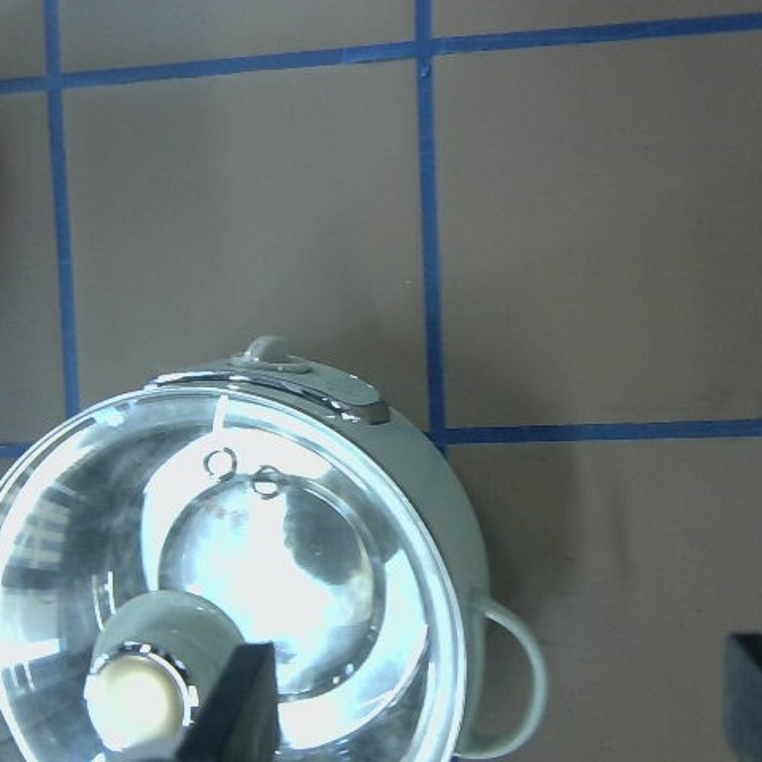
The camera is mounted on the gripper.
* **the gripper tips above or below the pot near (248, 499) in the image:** Below
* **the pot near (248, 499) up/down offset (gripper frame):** Down: 34 millimeters
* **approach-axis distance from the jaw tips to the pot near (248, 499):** 261 millimeters
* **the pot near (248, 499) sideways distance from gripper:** Left: 123 millimeters
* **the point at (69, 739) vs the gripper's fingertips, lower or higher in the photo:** Lower
